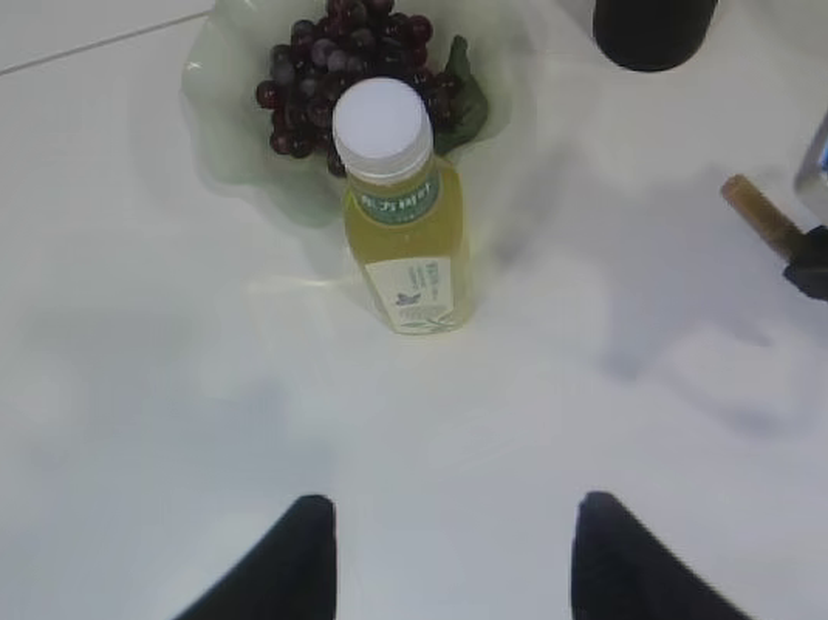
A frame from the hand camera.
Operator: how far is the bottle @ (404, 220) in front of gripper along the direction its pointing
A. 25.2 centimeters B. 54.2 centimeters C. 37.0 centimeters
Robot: A.
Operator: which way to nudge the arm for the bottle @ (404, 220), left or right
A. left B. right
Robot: A.
